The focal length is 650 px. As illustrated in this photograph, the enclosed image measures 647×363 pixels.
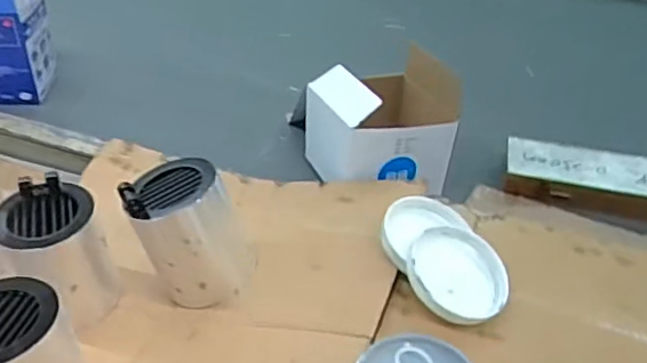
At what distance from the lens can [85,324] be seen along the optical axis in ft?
2.017

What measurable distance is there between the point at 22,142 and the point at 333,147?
1.324 ft

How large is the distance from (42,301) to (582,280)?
1.552 ft

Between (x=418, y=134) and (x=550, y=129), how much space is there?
0.582m

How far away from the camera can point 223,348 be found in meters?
0.542

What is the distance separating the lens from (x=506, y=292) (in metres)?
0.561

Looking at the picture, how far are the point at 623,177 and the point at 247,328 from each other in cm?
48.6

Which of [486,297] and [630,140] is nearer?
[486,297]

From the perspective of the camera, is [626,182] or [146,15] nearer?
[626,182]

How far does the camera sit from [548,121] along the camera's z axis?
1198 millimetres

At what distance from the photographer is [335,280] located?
56.9cm

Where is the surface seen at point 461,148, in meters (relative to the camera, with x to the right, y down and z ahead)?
(0.294, -0.070, 1.381)

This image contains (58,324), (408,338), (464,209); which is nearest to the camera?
(408,338)

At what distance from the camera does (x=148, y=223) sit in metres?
0.564

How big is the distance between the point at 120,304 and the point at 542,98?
0.889 meters

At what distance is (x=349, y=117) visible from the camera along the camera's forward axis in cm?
69.9

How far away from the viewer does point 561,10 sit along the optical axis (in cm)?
123.7

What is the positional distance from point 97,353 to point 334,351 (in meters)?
0.222

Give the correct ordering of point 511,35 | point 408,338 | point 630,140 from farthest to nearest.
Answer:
point 511,35 → point 630,140 → point 408,338

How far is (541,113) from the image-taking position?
1210mm

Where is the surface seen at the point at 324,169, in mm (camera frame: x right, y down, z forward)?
(1, -14, 769)

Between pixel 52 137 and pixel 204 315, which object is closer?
pixel 204 315

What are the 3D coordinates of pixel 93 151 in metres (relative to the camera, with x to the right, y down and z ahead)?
(-0.284, -0.037, 0.798)
